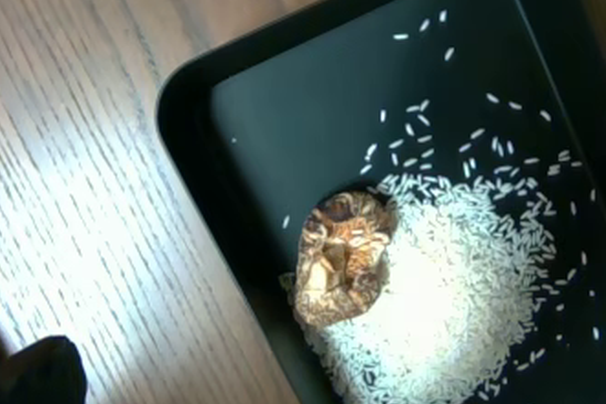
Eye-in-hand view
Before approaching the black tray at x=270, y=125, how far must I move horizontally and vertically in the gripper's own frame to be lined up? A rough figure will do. 4cm left and 4cm down
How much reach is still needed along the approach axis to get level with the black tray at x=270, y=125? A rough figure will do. Roughly 19cm
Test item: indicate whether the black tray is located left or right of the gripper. Left
